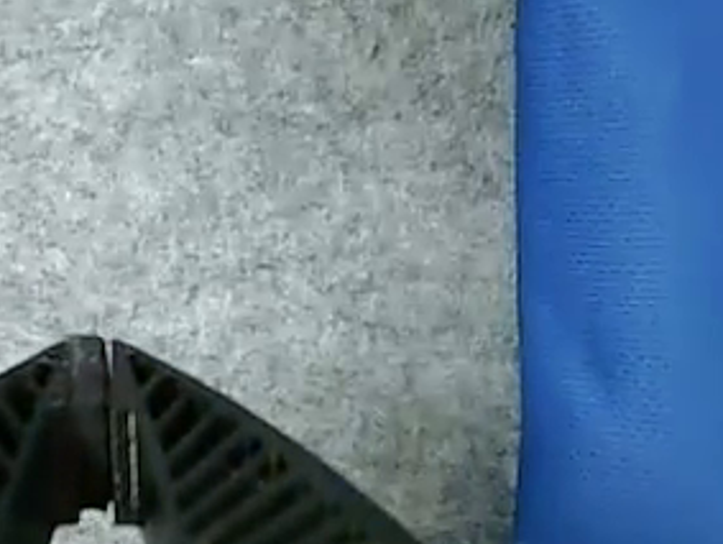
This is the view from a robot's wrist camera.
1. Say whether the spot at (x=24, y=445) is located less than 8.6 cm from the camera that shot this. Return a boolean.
false
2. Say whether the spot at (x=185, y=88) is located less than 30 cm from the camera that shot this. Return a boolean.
true
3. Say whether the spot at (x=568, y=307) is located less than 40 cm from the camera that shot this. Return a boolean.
true
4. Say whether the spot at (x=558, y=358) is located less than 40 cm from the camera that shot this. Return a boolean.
true
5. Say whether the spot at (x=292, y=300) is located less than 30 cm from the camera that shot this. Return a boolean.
true
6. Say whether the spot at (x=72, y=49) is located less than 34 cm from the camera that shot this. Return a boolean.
true
